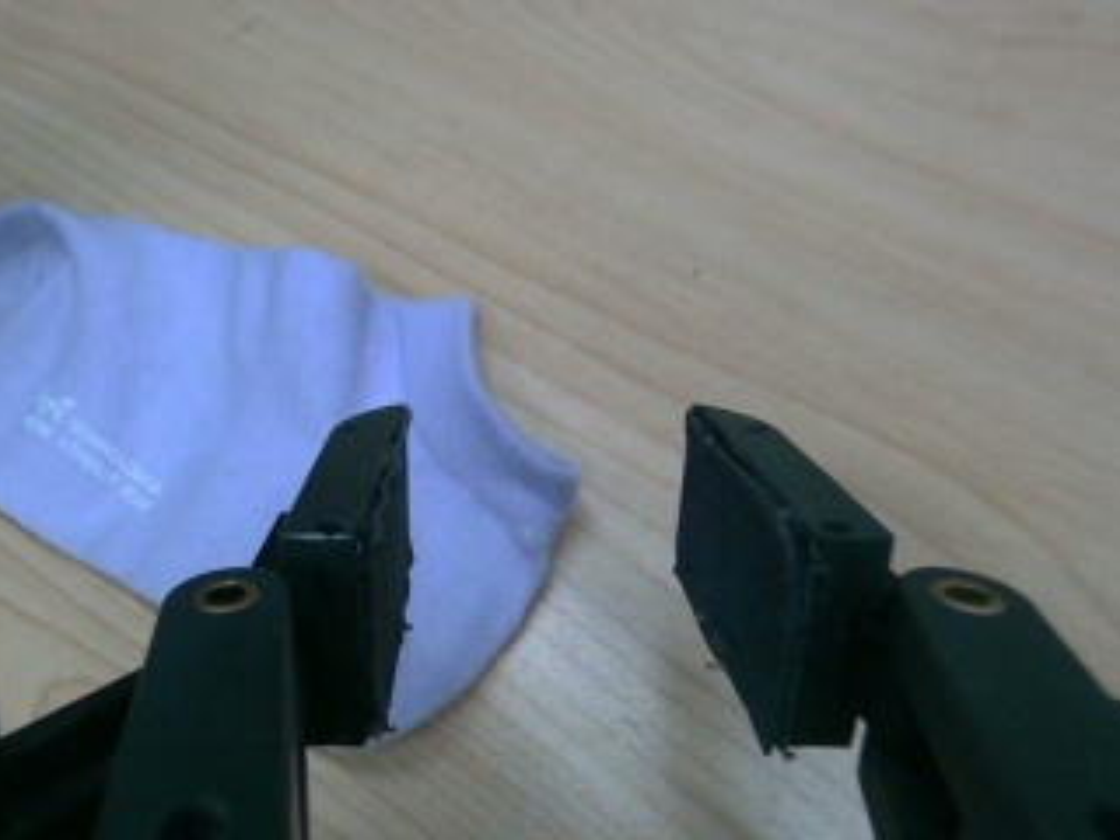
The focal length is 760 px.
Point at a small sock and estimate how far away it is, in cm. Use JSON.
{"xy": [124, 365], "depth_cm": 17.8}
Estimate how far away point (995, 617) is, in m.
0.063
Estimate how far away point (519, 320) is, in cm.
17.5
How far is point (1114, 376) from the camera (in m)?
0.146
